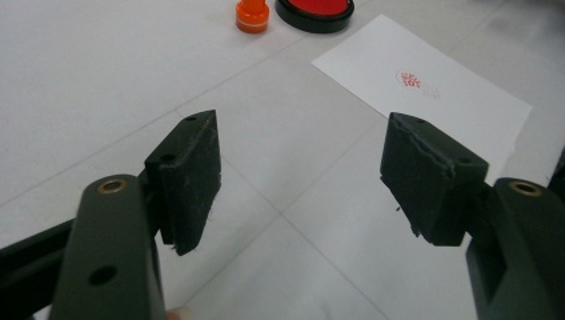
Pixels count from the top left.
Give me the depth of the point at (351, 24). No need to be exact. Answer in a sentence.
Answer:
The estimated depth of the point at (351, 24) from the camera is 10 in.
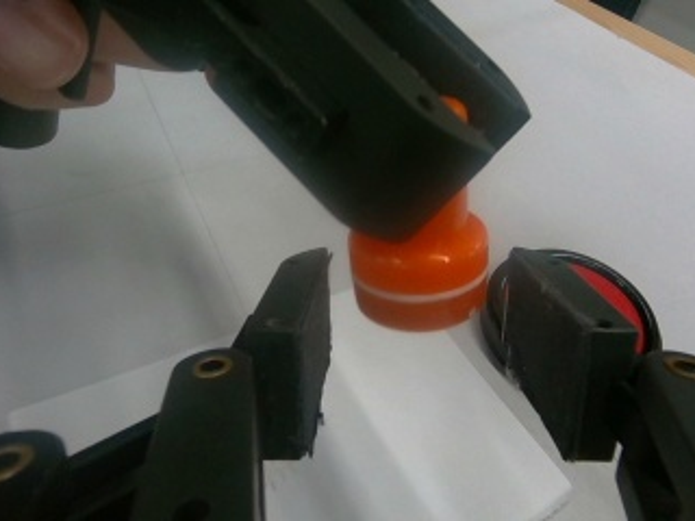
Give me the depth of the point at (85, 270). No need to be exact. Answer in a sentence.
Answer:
The estimated depth of the point at (85, 270) from the camera is 8 in.
